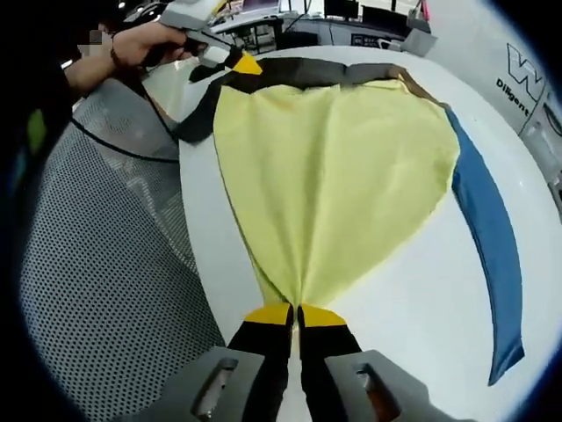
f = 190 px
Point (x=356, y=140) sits 17.7 cm from the camera.
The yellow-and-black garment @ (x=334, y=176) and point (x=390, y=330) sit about 13.5 cm from each other.
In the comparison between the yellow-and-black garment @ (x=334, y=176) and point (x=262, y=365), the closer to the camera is point (x=262, y=365).
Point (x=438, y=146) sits 17.0 cm from the camera.
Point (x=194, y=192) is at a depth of 16.6 cm.
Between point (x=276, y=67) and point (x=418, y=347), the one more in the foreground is point (x=418, y=347).
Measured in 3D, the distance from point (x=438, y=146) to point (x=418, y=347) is 22.9 cm.
